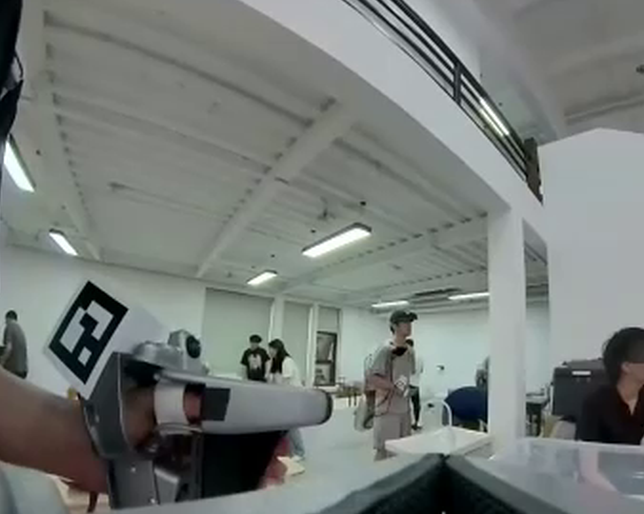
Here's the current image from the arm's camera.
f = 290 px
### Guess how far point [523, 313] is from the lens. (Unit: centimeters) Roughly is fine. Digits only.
183

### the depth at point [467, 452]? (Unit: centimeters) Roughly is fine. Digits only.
142

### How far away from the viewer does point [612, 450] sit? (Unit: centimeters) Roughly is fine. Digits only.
26

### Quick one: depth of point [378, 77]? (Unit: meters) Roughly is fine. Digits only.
1.45

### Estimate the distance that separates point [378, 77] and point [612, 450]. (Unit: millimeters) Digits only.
1793

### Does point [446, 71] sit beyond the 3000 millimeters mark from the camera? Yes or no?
no

